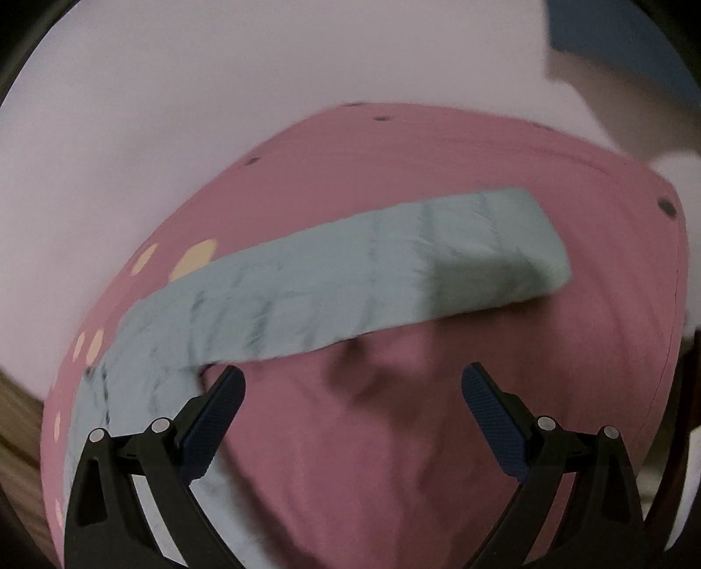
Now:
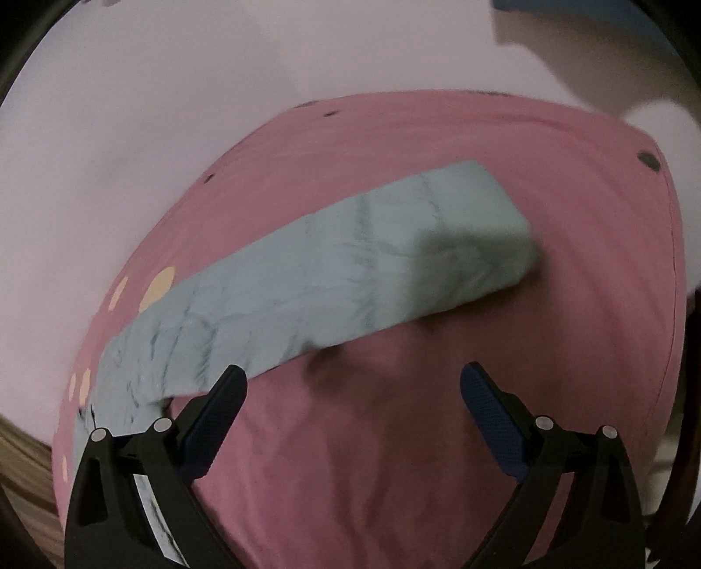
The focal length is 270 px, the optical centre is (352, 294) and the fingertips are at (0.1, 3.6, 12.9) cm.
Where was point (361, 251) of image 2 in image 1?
[427, 252]
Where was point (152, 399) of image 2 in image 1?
[186, 365]
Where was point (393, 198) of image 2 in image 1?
[456, 209]
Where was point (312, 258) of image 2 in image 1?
[377, 250]
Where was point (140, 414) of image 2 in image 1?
[169, 379]
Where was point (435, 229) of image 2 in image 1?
[492, 241]
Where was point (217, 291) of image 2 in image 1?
[268, 269]
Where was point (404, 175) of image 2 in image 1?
[462, 190]
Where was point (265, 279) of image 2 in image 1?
[326, 263]
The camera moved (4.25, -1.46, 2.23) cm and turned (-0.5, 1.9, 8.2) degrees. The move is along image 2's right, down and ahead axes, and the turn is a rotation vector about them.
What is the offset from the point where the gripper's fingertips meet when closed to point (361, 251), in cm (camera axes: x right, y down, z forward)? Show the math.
In image 1: (427, 252)
Lens distortion: small
Without the rotation = (427, 252) rotated by (0.5, -1.9, -8.2) degrees = (411, 240)
Disparity in x = 411 - 361 = 50 px
Pixels from centre = 411 - 352 = 59 px
Depth = (focal length * move right - pixels from centre * move ahead) / disparity = (270 * 4.25 - 59 * 2.23) / 50 = (1147.5 - 131.57) / 50 = 1015.93 / 50 = 20.3 cm
Right of the camera = (x - centre x) * depth / focal length = (361 - 352) * 20.3 / 270 = 0.7 cm
Down from the camera = (y - centre y) * depth / focal length = (251 - 294) * 20.3 / 270 = -3.2 cm
From the fingertips = (right, down, depth) - fingertips = (0.7, -3.2, 20.3) - (0.1, 3.6, 12.9) = (0.6, -6.8, 7.4) cm
Between the fingers? no
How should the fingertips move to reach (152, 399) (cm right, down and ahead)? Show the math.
In image 1: (186, 365)
Lens distortion: too large to triangulate
Depth ≈ 21.2 cm
Right of the camera ≈ -21.4 cm
Down from the camera ≈ 11.2 cm
From the fingertips = (right, down, depth) - fingertips = (-21.4, 11.2, 21.2) - (0.1, 3.6, 12.9) = (-21.5, 7.6, 8.3) cm
Between the fingers? no
